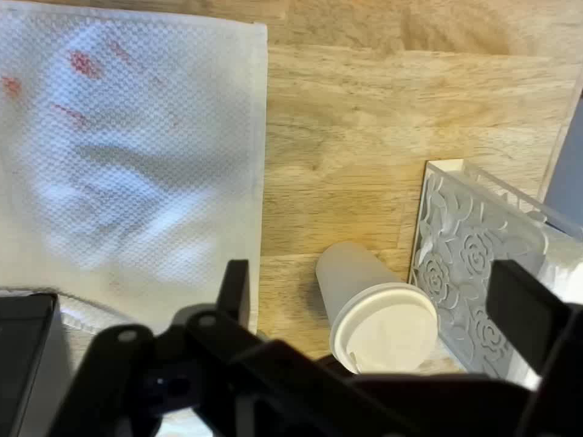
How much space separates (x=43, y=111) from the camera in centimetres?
32.8

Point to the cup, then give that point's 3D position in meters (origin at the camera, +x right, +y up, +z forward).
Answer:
(350, 273), at (0.052, -0.049, 0.394)

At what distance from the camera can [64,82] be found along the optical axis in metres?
0.32

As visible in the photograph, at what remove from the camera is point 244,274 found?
144 mm

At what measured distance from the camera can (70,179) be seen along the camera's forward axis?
0.35m

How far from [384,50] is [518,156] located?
0.19 metres

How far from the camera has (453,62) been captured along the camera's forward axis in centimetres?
39.3

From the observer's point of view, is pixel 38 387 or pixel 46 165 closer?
pixel 38 387

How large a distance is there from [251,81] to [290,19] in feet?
0.18

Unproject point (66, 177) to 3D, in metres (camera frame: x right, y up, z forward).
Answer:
(-0.179, 0.033, 0.353)

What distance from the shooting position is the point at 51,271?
38.7 cm

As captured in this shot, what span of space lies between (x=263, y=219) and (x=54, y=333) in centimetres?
20.3

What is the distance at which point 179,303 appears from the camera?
1.426 ft

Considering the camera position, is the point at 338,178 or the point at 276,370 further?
the point at 338,178

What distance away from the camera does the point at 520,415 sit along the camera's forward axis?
8.2 centimetres

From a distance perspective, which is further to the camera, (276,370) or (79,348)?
(79,348)

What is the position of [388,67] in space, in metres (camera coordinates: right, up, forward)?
(0.082, 0.129, 0.381)

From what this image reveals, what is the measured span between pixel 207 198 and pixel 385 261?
20.3 centimetres
